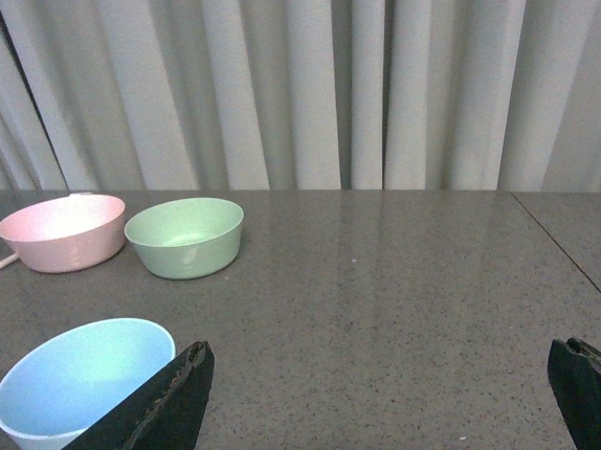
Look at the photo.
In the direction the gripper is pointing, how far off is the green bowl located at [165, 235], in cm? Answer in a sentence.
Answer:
Measured along the approach axis, the fingertips are short of the green bowl located at [165, 235] by 34 cm.
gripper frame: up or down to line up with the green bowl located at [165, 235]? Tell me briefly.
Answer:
You'd move down.
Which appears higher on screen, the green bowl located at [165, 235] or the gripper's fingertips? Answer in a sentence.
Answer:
The green bowl located at [165, 235] is higher in the shot.
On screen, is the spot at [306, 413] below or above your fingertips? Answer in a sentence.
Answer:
In the 2D image, the spot at [306, 413] is below the fingertips.
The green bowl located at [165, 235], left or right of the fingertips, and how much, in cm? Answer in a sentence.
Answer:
Compared with the fingertips, the green bowl located at [165, 235] sits off to the side by 20 cm left.
